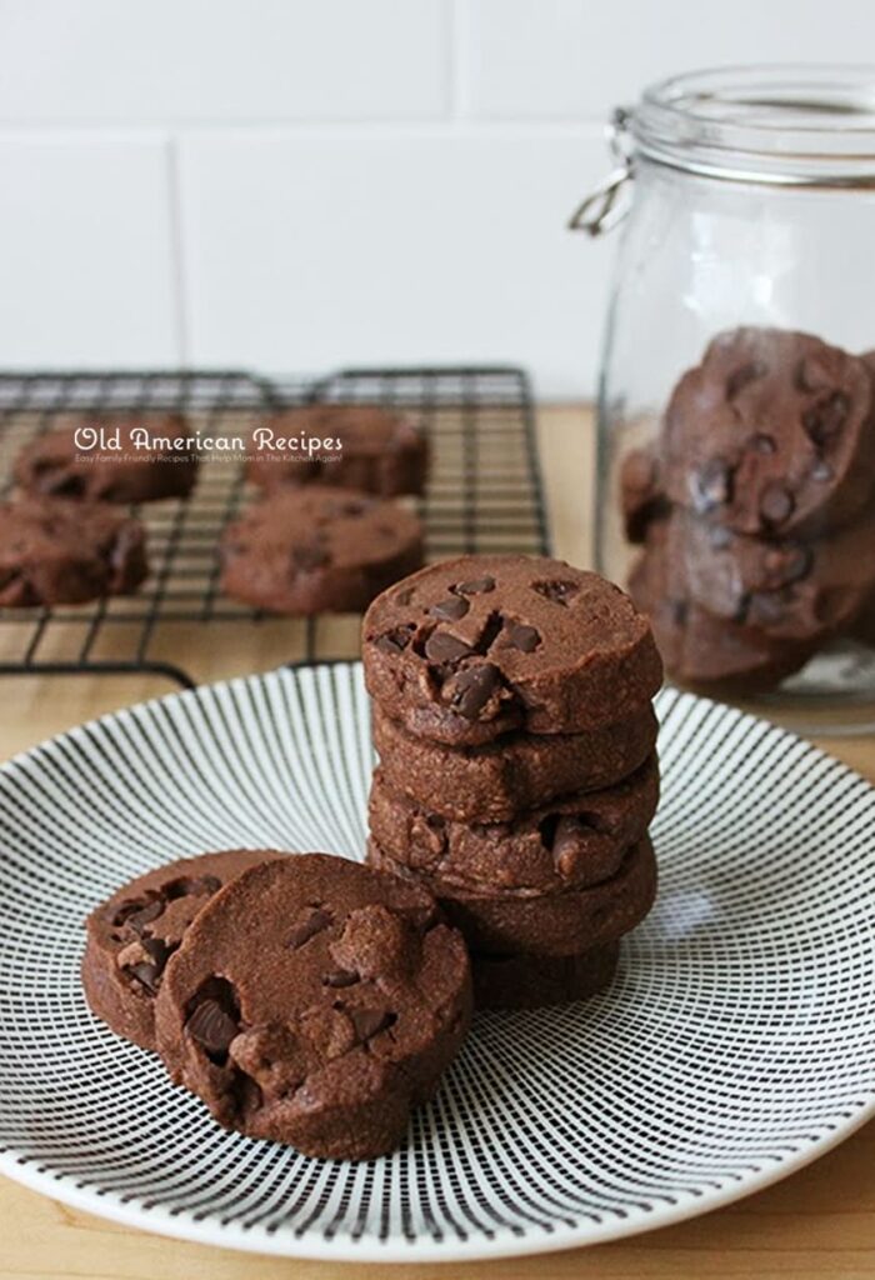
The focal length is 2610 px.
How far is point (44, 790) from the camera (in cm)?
60.7
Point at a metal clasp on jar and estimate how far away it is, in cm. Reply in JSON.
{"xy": [611, 185], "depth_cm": 67.5}
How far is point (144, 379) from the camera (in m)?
0.864
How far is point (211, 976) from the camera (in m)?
0.517
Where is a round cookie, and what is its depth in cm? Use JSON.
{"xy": [315, 1005], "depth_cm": 51.2}
